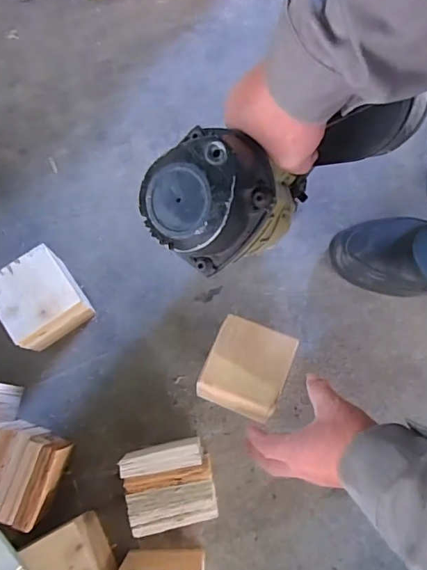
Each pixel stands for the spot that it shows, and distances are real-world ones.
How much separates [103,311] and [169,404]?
0.155 m

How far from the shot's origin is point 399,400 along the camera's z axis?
0.614 meters

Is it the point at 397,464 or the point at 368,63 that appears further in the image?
the point at 397,464

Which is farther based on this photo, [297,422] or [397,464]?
[297,422]

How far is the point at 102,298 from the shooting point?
2.090 ft

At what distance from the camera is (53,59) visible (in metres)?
0.737

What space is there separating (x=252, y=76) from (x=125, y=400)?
41.4 centimetres

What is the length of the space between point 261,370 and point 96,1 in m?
0.633

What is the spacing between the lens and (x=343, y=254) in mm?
611

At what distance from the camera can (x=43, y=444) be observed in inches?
20.21

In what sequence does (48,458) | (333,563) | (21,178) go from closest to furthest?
(48,458)
(333,563)
(21,178)

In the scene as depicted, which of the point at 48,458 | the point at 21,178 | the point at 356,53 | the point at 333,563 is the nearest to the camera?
the point at 356,53

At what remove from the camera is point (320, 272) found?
649 millimetres

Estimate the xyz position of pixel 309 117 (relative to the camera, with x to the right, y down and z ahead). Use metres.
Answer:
(0.074, -0.130, 0.370)

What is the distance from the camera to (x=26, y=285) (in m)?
0.561

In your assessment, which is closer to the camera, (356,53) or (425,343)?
(356,53)

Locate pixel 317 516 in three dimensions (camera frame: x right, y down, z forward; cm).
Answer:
(13.0, 28.9, 57.1)

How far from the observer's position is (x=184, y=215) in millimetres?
380

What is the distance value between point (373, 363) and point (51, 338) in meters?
0.426

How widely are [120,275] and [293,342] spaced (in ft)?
0.858

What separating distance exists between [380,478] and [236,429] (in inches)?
9.22

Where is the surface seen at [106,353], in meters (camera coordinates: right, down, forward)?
(-0.144, 0.093, 0.619)

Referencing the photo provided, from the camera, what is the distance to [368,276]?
0.603 metres
